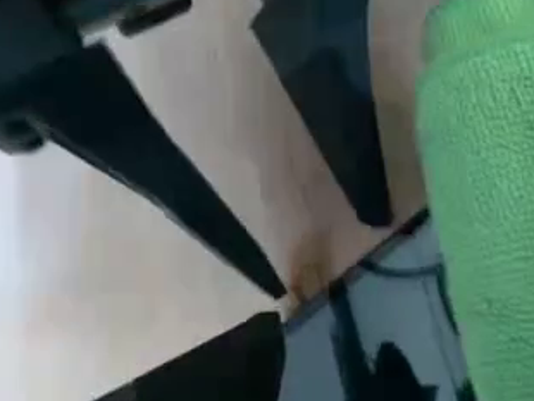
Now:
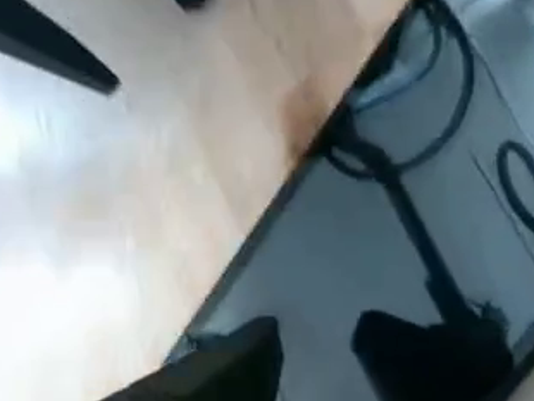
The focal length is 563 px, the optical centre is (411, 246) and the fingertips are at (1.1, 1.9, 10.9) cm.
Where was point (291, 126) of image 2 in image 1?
[298, 268]
